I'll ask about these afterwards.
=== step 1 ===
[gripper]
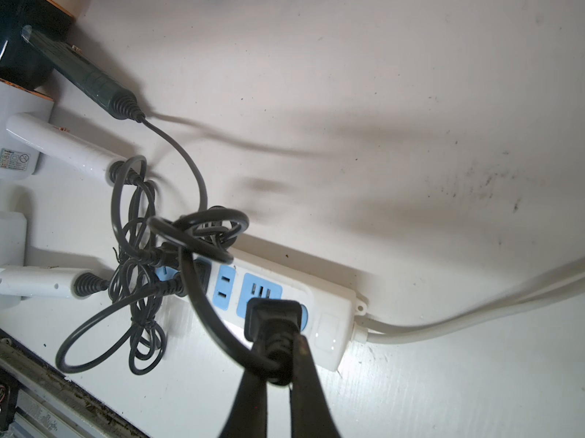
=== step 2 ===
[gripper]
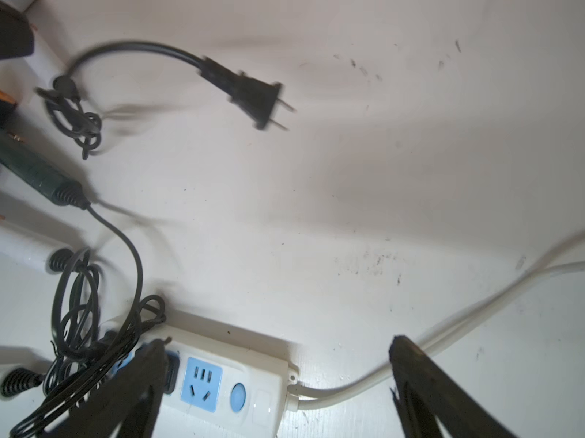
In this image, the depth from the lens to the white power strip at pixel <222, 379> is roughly 20 centimetres.
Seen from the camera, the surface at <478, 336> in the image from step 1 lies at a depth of 18 centimetres.
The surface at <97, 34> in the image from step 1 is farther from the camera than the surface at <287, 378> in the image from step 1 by 20 centimetres.
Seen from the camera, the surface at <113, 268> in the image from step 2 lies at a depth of 26 centimetres.
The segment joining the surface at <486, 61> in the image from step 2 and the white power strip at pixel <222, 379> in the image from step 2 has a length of 36 centimetres.
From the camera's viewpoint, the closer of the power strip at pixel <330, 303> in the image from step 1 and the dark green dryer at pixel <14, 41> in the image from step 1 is the power strip.
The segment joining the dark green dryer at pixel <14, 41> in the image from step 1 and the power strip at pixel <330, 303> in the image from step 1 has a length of 44 centimetres.
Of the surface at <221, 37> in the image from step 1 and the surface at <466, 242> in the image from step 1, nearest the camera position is the surface at <466, 242> in the image from step 1.
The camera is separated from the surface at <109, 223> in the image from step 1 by 27 centimetres.
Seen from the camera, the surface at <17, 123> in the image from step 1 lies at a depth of 26 centimetres.
